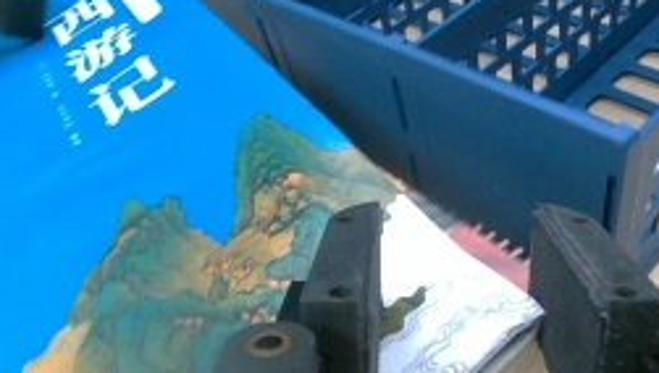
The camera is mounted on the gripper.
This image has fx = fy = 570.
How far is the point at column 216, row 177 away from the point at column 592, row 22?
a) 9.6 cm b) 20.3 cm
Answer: b)
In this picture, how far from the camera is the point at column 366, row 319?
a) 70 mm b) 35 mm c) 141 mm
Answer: a)
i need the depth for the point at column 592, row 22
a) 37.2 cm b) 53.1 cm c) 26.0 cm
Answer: c)
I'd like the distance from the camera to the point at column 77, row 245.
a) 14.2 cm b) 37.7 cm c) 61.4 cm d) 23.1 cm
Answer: a)
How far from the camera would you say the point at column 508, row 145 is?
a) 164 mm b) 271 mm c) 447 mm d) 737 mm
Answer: a)
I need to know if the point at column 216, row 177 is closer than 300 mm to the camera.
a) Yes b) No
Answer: a)
